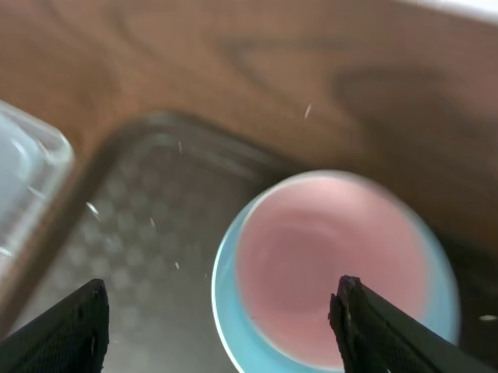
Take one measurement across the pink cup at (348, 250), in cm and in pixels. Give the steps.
Actual size ≈ 10.0 cm
Edge pixels: (249, 315), (405, 214)
Size in the image = √((405 − 249)² + (315 − 214)²) = 186 px
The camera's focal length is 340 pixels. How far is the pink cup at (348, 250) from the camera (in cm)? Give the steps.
Depth = focal length × actual size / size in the image = 340 × 10.0 / 186 = 18.3 cm
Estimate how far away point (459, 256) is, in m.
0.217
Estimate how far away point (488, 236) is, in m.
0.221
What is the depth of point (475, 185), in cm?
23.2
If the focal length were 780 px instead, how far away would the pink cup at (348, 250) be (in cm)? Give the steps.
Depth = focal length × actual size / size in the image = 780 × 10.0 / 186 = 41.9 cm
